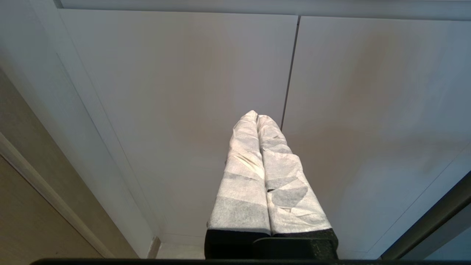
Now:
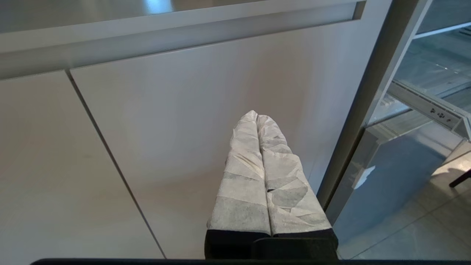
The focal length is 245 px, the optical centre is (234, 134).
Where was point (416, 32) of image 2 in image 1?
out of view
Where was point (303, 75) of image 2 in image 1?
[386, 64]
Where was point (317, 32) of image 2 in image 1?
[409, 22]
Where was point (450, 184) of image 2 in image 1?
out of view
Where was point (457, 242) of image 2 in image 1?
out of view
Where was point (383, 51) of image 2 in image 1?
out of view
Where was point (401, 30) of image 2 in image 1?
out of view
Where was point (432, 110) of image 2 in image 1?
out of view
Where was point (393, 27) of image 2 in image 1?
out of view
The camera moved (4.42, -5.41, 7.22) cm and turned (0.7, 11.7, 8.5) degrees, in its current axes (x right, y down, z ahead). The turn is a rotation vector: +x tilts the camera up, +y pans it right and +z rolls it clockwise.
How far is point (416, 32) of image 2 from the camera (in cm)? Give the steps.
In image 1: out of view, so can't triangulate
Depth ≈ 48.8 cm
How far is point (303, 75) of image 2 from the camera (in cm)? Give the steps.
In image 1: (386, 64)
Lens distortion: small
Without the rotation = (386, 64) rotated by (-0.7, -11.7, -8.5) degrees = (313, 57)
Parallax in y = 57 - 75 = -18 px
Pixels from centre = 57 - 134 = -77 px
Depth = (focal length · move down - pixels from centre · move ahead) / parallax = (245 · (-5.41) - (-77) · 7.22) / (-18) = (-1325.45 - (-555.94)) / (-18) = -769.51 / (-18) = 42.8 cm
